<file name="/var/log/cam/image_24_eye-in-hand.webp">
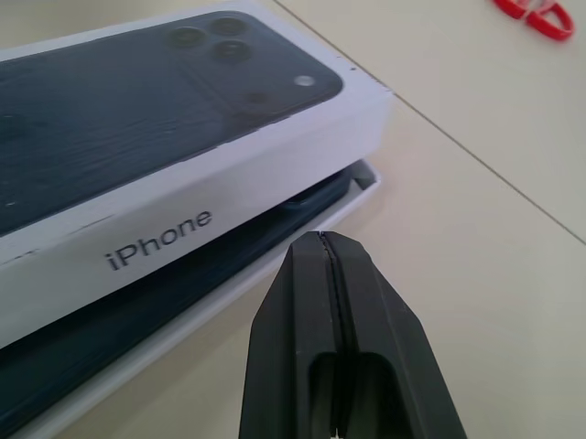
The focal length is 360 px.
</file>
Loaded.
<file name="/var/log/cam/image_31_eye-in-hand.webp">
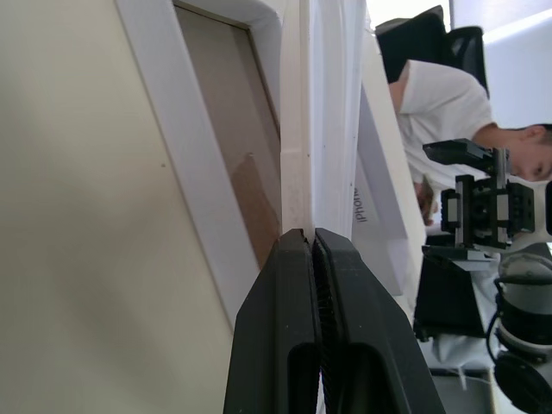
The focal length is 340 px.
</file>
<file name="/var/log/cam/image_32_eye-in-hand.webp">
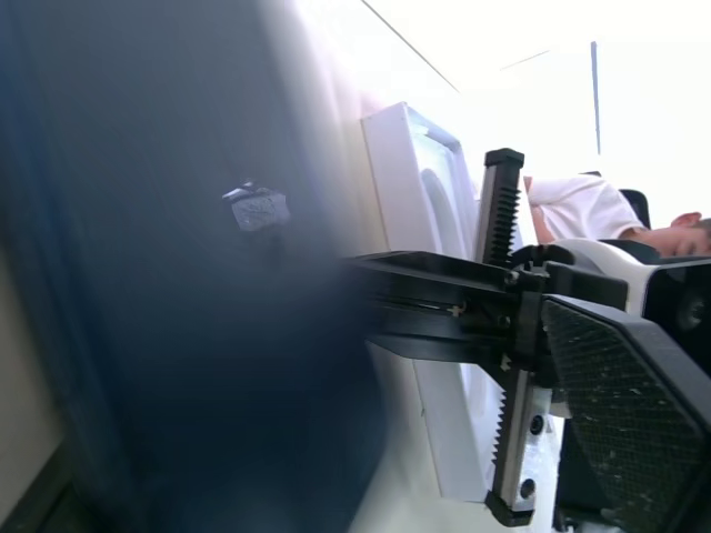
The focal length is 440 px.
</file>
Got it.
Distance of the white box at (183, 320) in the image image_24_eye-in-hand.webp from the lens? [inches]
About 4.3 in
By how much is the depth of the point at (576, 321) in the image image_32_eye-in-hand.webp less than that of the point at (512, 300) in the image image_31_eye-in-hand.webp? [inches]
10.6 in
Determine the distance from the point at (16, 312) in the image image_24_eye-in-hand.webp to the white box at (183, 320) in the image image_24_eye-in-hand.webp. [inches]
About 1.7 in
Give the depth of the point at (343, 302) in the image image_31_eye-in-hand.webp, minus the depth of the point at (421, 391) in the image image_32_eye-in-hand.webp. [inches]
-5.2 in
